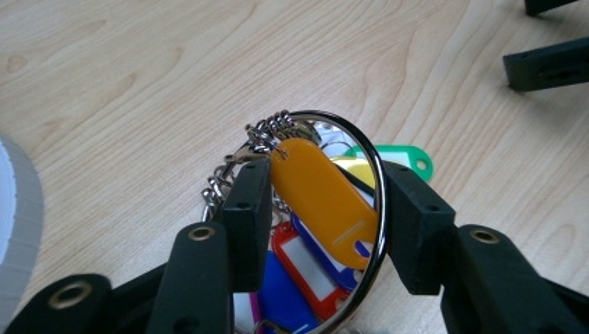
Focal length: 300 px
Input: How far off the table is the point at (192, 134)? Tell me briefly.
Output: The point at (192, 134) is 0 mm above the table.
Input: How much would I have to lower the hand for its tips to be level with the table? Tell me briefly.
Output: The tool tip's height over the table is 33 mm.
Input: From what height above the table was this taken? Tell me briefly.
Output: The lens's height over the table is 137 mm.
